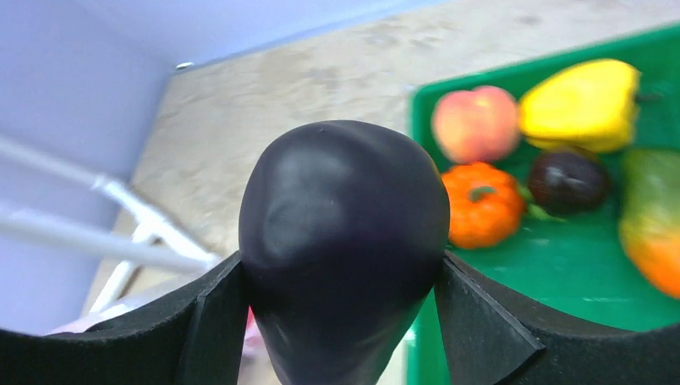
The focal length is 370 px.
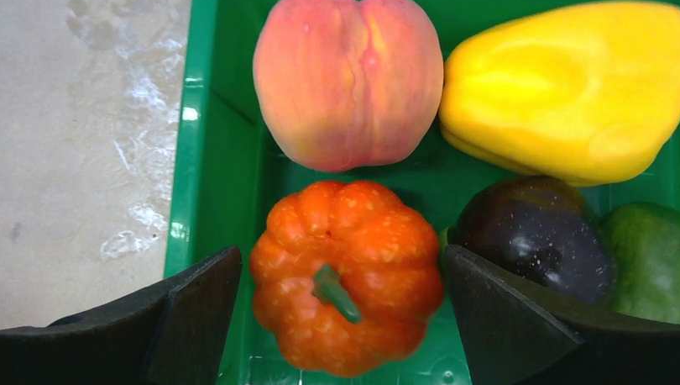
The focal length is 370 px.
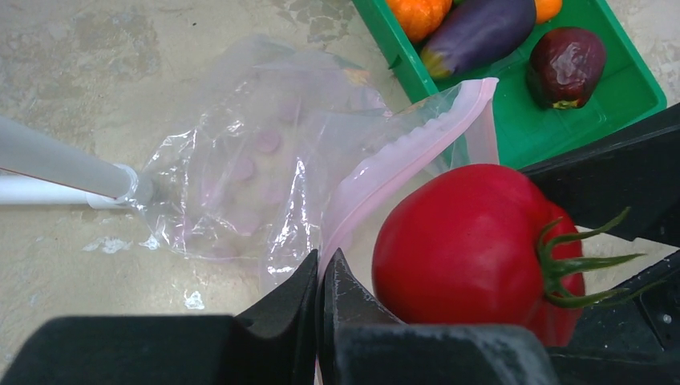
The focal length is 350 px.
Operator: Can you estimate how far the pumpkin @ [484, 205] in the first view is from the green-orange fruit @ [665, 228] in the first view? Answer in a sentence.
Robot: I get 12.4 cm.
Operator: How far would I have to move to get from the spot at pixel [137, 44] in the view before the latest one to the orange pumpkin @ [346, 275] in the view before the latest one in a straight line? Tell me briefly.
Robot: 18.6 cm or so.
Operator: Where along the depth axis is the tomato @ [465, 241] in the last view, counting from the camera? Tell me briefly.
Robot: Maybe 10.3 cm.
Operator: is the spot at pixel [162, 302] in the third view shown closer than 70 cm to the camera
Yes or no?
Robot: Yes
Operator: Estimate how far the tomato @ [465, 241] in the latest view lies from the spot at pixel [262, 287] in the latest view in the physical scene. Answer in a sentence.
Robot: I'd say 26.4 cm.
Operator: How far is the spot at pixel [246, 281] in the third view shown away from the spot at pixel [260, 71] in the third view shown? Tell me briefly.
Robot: Around 21.5 cm.
